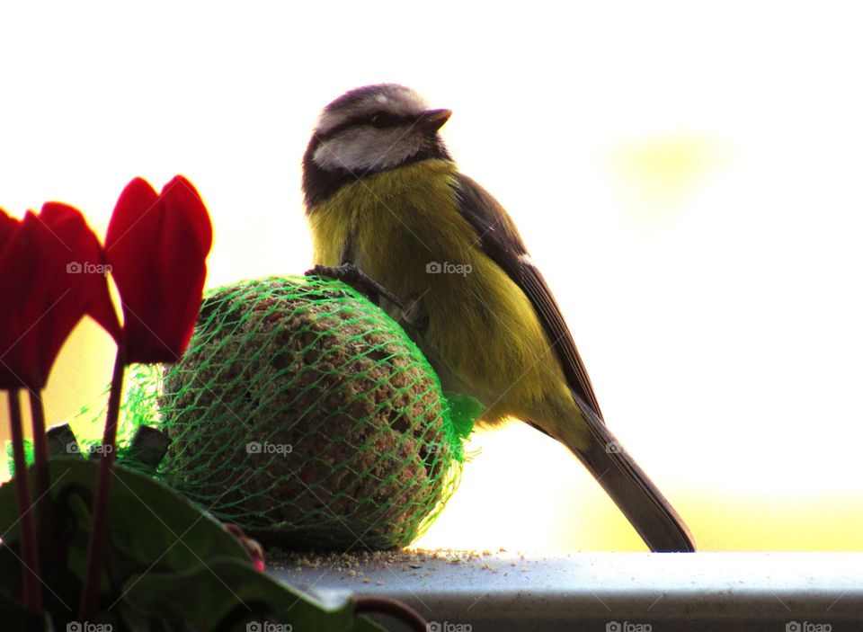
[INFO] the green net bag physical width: 5.9 centimetres
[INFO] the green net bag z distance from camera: 28.3 centimetres
